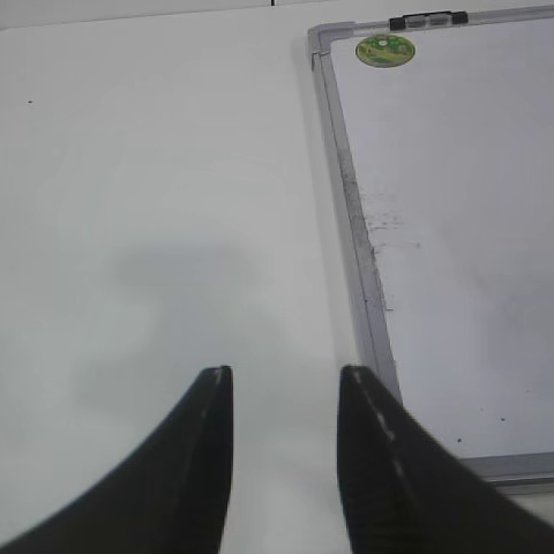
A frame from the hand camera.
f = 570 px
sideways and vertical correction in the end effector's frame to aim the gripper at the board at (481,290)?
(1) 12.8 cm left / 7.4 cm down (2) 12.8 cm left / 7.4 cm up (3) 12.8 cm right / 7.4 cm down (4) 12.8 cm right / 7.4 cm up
3
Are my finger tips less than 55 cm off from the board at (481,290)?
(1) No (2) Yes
2
